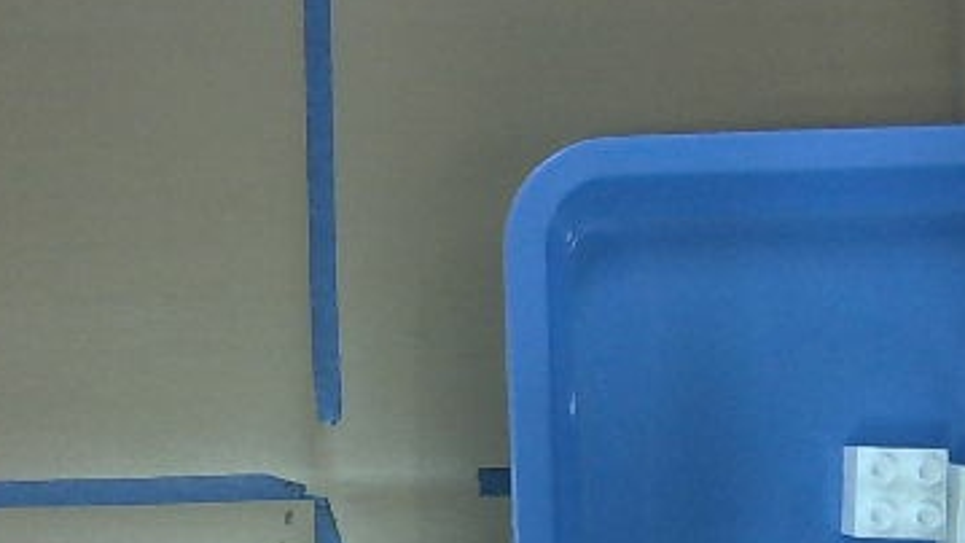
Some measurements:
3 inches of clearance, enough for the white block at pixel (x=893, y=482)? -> yes
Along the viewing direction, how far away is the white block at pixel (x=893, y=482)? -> 43.9 centimetres
